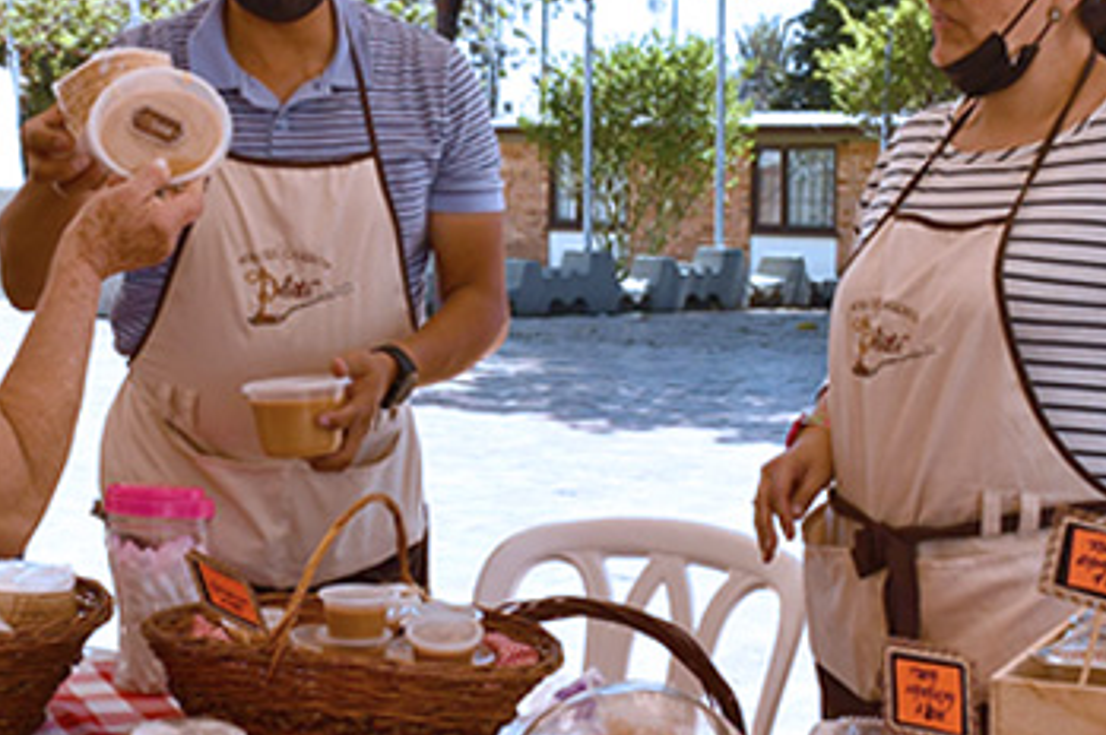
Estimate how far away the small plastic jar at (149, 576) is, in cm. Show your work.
Endpoints: (157, 485), (141, 694)
True span ≈ 25.3 cm
Span in the image = √((157 − 141)² + (694 − 485)²) = 210 px
Focal length ≈ 1830 px
Depth = focal length × true span / span in the image = 1830 × 25.3 / 210 = 220.5 cm
